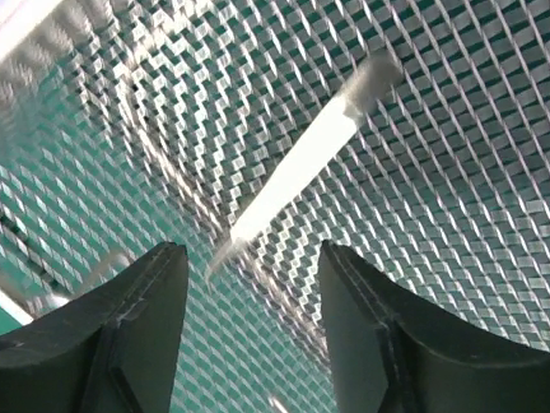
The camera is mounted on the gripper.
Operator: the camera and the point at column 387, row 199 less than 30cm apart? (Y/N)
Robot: Y
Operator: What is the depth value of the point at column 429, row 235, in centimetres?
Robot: Close to 16.3cm.
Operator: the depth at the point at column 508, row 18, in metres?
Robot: About 0.113m.
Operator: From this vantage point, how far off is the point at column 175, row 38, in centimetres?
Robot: Around 14.4cm.
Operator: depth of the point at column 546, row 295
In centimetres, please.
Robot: 16.4cm from the camera.
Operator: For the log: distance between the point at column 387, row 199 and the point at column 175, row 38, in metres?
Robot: Roughly 0.081m in a straight line.
